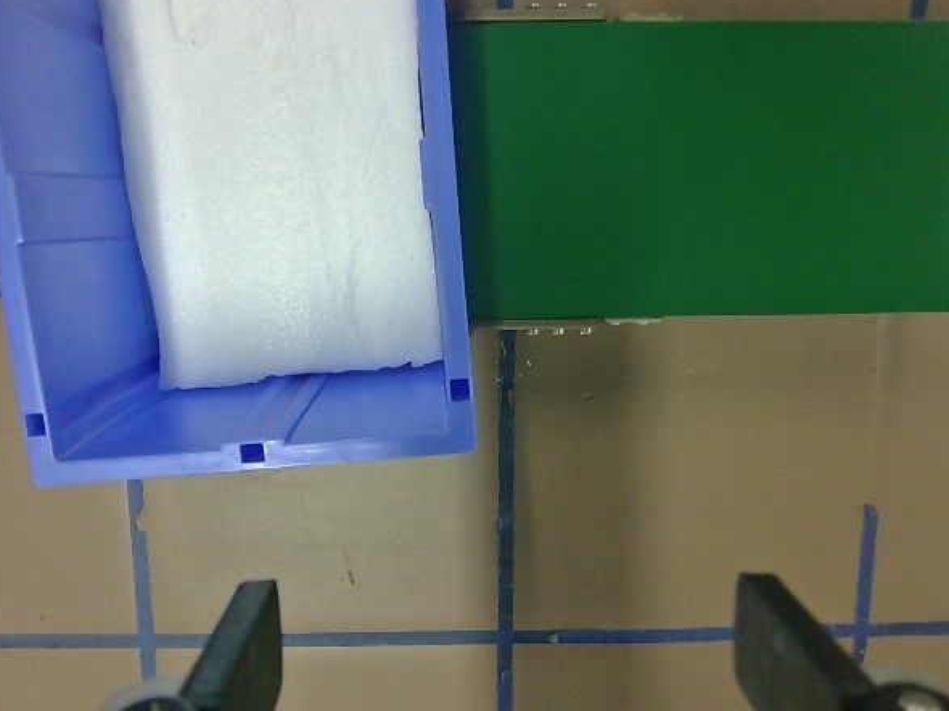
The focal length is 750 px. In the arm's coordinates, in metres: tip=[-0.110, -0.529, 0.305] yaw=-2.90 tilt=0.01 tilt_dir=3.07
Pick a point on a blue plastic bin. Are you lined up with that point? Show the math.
Blue plastic bin: pixel (97, 420)
Where the gripper would land: (469, 412)
Gap right in the picture ~ -0.182 m
Gap up in the picture ~ -0.008 m
Picture right, in the arm's axes = (cos(yaw), sin(yaw)) = (cos(-2.90), sin(-2.90)) = (-0.971, -0.239)
Picture up, in the arm's axes = (-sin(yaw), cos(yaw)) = (0.239, -0.971)
Move = gap right * picture right + gap up * picture up = -0.182 * (-0.971, -0.239) + (-0.008) * (0.239, -0.971) = (0.175, 0.051) m
Target = tip + move = (-0.110, -0.529) + (0.175, 0.051) = (0.065, -0.478) m
Length of the move = sqrt(0.175**2 + 0.051**2) = 0.182 m
Lined up (within 0.02 m)? 0.182 >= 0.02, so no
